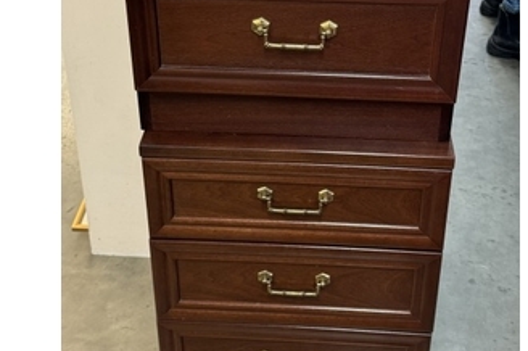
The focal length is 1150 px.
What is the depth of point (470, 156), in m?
2.448
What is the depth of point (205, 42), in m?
1.556
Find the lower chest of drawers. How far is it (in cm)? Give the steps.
Pixel: (297, 276)
Edges: (148, 195), (429, 343)
Size in pixels = √((429 - 148)² + (343 - 195)²) = 318 px
Real size ≈ 46.5 cm
Depth = focal length · real size / size in pixels = 1150 · 46.5 / 318 = 168.2 cm
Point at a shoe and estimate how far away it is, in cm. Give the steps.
Pixel: (506, 36)
Edges: (503, 57), (509, 13)
Size in pixels = √((509 - 503)² + (57 - 13)²) = 44 px
Real size ≈ 11.0 cm
Depth = focal length · real size / size in pixels = 1150 · 11.0 / 44 = 287.5 cm
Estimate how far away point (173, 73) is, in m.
1.573
